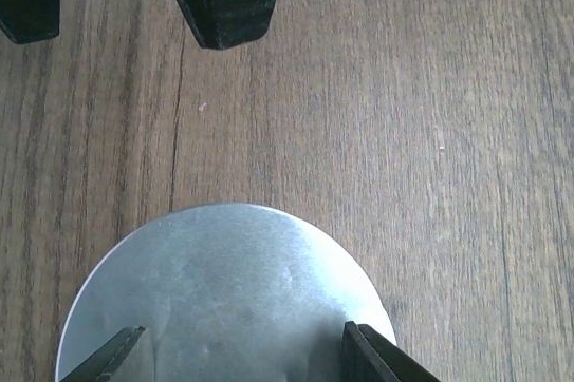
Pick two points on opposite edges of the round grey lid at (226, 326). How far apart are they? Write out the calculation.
Actual size ≈ 7.8 cm
Edges: (65, 326), (391, 326)
Apparent size = 391 - 65 = 326 px
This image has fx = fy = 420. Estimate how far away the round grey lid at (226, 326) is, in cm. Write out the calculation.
Depth = focal length · actual size / apparent size = 420 · 7.8 / 326 = 10.0 cm
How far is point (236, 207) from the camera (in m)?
0.104
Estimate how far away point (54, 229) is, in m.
0.169
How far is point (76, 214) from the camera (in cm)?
17.0
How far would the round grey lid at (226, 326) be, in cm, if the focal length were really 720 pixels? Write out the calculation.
Depth = focal length · actual size / apparent size = 720 · 7.8 / 326 = 17.2 cm
